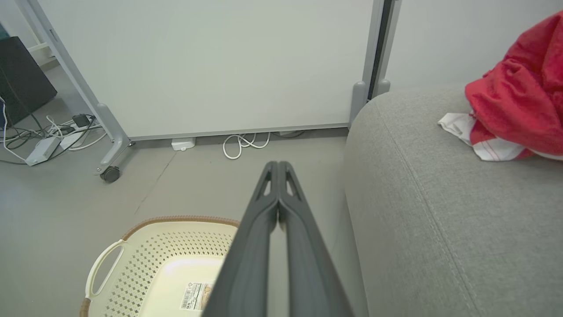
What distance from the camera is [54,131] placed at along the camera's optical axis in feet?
3.700

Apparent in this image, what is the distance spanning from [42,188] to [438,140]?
1.312m

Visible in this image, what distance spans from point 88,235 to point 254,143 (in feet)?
2.081

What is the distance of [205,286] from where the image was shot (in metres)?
0.501

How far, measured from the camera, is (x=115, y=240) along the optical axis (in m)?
0.627

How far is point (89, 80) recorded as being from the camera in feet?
2.410

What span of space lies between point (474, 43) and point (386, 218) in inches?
27.00

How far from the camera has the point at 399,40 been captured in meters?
0.623

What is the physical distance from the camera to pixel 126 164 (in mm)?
891

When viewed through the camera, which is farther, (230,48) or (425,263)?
(230,48)

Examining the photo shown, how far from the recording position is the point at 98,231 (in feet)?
2.149

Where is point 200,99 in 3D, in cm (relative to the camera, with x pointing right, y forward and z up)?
(-28.4, 77.4, 20.8)

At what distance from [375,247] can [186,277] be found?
456 mm

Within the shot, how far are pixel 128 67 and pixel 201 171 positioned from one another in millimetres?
423

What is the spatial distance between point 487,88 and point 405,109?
0.131 metres

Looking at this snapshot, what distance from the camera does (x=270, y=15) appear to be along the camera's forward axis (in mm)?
594

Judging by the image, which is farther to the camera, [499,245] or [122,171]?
[122,171]

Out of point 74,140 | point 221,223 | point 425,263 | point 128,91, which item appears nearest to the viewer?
point 425,263

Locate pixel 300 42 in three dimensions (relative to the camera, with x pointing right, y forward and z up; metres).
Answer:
(0.064, 0.637, 0.343)

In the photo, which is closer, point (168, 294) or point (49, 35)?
point (168, 294)

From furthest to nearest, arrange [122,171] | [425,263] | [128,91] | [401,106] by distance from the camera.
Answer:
[122,171]
[128,91]
[401,106]
[425,263]

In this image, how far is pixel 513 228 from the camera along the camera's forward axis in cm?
18.5

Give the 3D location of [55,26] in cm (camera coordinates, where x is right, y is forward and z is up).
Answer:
(-69.0, 61.6, 40.5)
